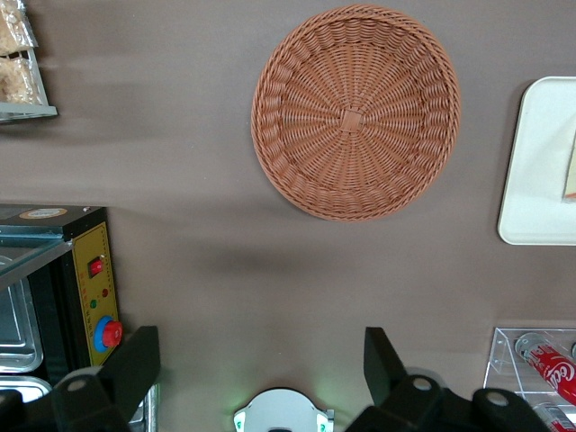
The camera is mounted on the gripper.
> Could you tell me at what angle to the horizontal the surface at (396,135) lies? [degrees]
2 degrees
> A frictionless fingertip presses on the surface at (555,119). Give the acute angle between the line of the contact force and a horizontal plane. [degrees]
90 degrees
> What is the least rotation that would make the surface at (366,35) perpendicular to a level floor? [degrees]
30 degrees
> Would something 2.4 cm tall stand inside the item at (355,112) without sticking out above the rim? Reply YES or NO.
YES
